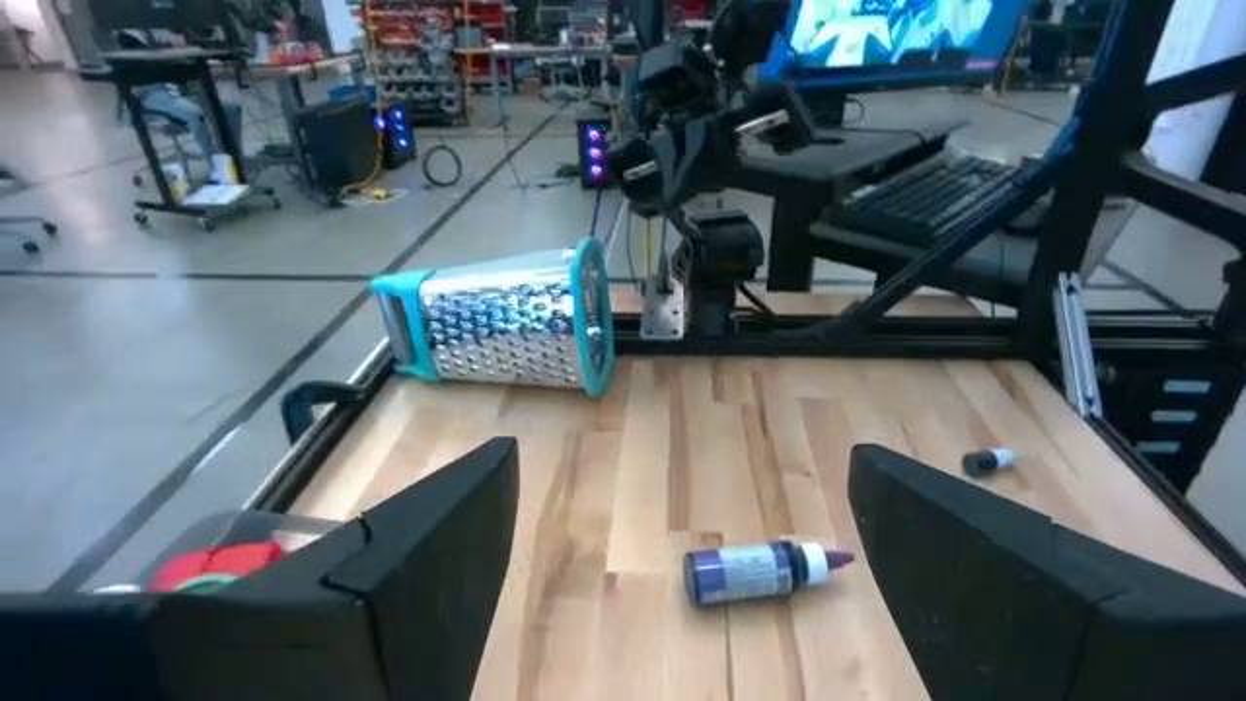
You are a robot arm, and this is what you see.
Query: What's the minimum gripper opening that fits around the purple-capped bottle (centimeters)? Tell me briefly.
Result: Edge to edge, the purple-capped bottle spans 3.4 centimetres.
Query: What distance separates the purple-capped bottle from the camera (centimeters)? Tell me briefly.
Result: The camera is separated from the purple-capped bottle by 42.3 centimetres.
